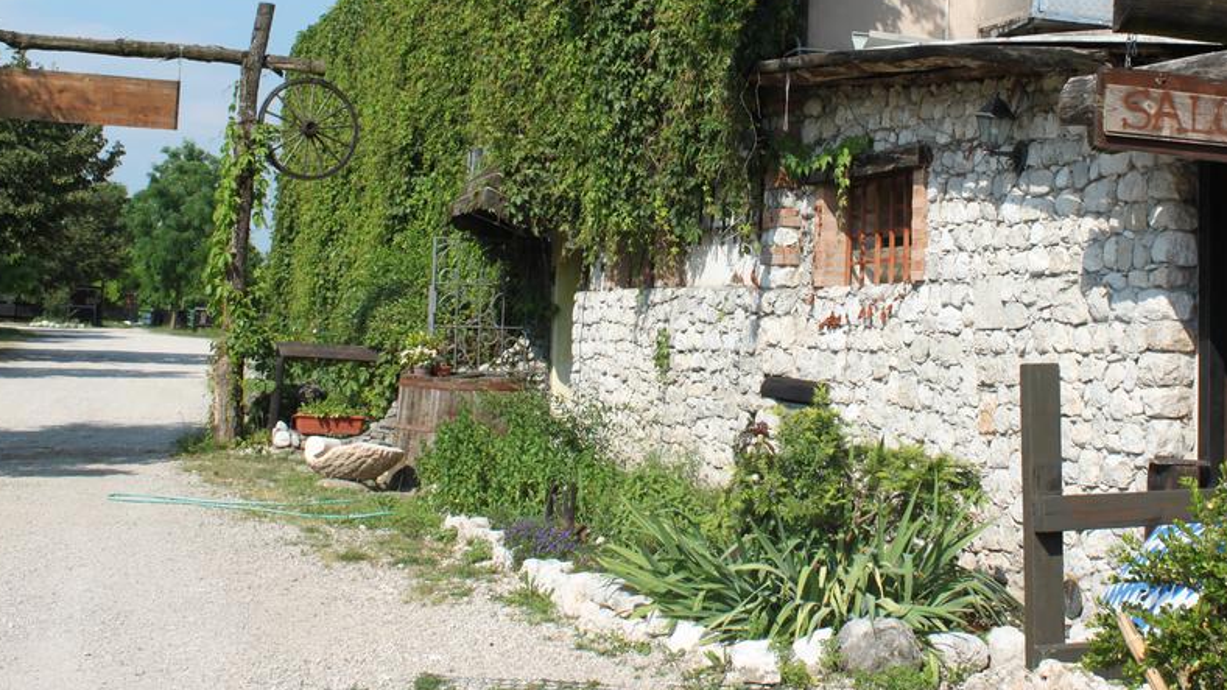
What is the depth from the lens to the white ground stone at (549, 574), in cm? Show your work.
Edges: (519, 571), (571, 571)
Actual size parallel to the image plane ~ 35.5 cm
Apparent size = 571 - 519 = 52 px
Focal length ~ 1400 px
Depth = focal length * actual size / apparent size = 1400 * 35.5 / 52 = 955.8 cm
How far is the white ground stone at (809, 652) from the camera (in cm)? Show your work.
Edges: (816, 629), (816, 677)
Actual size parallel to the image plane ~ 25.0 cm
Apparent size = 677 - 629 = 48 px
Depth = focal length * actual size / apparent size = 1400 * 25.0 / 48 = 729.2 cm
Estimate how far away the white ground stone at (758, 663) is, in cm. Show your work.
Edges: (729, 663), (780, 663)
Actual size parallel to the image plane ~ 26.8 cm
Apparent size = 780 - 729 = 51 px
Depth = focal length * actual size / apparent size = 1400 * 26.8 / 51 = 735.7 cm
